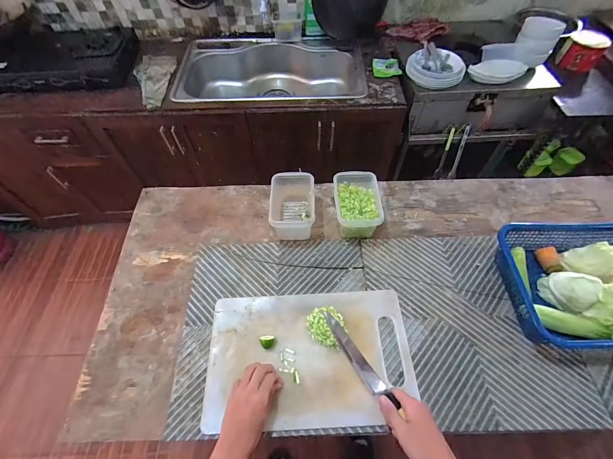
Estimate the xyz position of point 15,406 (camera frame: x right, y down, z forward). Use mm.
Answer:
(-1275, 777, 1310)

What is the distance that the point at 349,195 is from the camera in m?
0.75

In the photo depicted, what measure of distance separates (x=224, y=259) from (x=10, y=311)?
167.1cm

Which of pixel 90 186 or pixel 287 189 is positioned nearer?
pixel 287 189

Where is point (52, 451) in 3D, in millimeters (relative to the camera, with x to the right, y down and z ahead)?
(-1079, 945, 1272)

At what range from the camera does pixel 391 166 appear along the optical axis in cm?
144.7

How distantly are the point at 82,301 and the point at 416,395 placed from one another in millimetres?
1830

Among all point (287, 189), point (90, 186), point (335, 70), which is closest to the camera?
point (287, 189)

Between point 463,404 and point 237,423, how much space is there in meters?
0.40

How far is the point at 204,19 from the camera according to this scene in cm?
144.5

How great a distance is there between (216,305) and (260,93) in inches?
50.54

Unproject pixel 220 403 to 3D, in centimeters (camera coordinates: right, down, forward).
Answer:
(-15.9, 32.1, 55.2)

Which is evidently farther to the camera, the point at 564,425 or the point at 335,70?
the point at 335,70

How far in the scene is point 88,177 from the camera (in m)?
1.67

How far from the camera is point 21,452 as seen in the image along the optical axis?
1.30 m

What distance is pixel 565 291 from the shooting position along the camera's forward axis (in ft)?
1.99

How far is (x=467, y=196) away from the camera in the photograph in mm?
807

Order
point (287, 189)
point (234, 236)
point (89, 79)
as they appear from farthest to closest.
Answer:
point (89, 79)
point (287, 189)
point (234, 236)

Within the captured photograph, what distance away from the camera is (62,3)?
1.40 m

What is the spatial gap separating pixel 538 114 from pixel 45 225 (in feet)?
8.70

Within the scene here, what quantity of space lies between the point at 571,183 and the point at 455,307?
0.52m

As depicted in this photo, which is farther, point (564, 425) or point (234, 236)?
point (234, 236)

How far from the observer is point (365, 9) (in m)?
1.29
